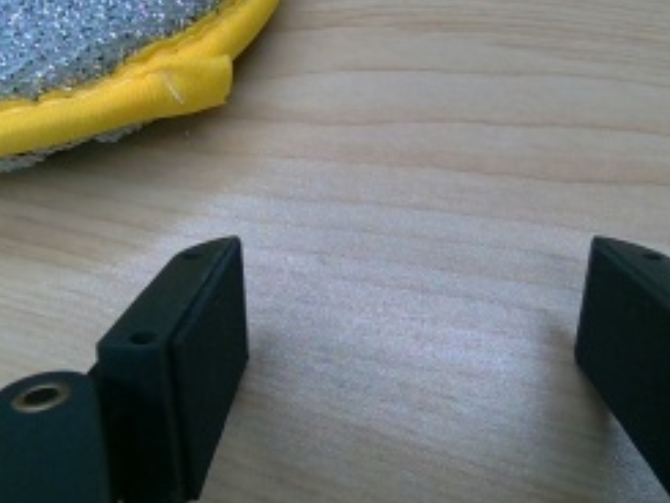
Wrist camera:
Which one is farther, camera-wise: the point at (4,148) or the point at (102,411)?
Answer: the point at (4,148)
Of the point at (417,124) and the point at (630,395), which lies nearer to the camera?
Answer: the point at (630,395)
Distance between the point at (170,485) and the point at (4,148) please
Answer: 7.5cm
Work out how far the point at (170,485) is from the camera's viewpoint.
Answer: 6.8cm
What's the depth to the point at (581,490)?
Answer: 9.3cm
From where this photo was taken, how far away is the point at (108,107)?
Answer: 11.2cm
